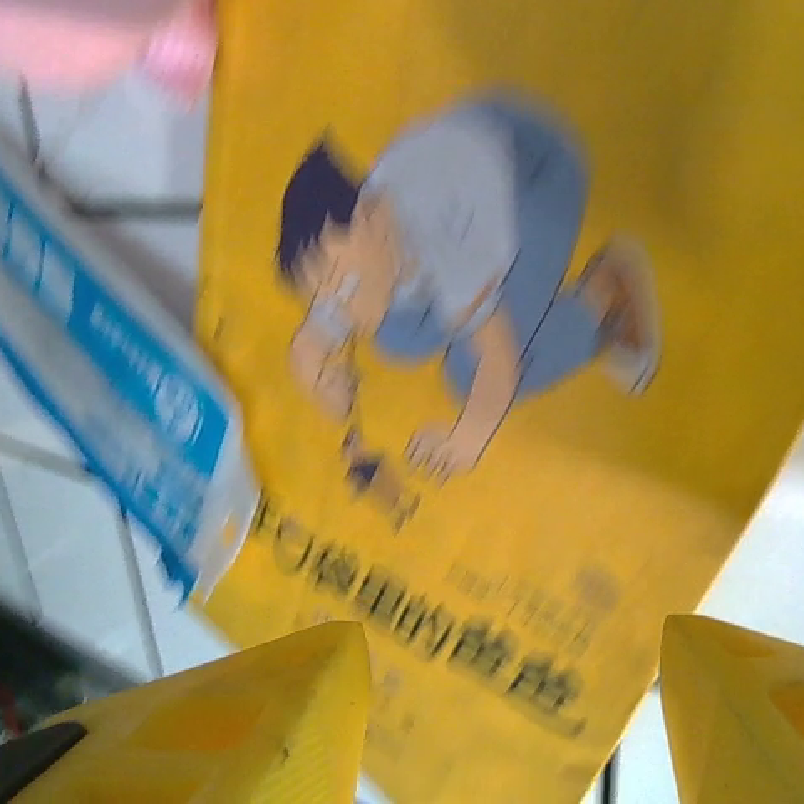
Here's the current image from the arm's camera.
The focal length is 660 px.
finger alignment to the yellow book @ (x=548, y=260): 7 millimeters right; 43 millimeters up.
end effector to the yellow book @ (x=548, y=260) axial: 50 millimeters.
